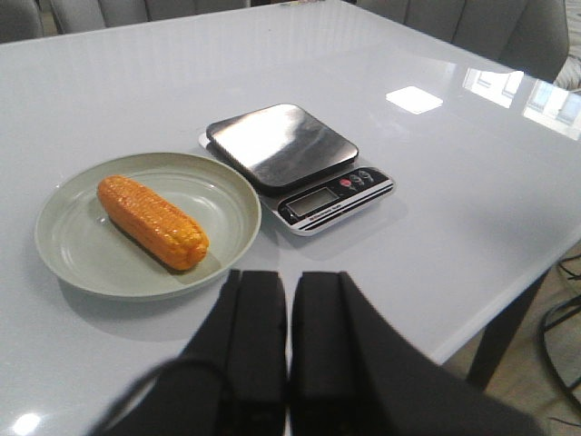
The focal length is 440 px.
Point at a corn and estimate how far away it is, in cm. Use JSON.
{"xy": [158, 224], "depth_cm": 37.9}
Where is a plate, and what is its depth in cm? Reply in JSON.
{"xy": [83, 249], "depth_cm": 39.9}
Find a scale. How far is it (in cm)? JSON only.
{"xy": [297, 163], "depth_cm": 47.9}
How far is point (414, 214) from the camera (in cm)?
48.9
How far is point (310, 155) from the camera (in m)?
0.492
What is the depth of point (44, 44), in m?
0.766
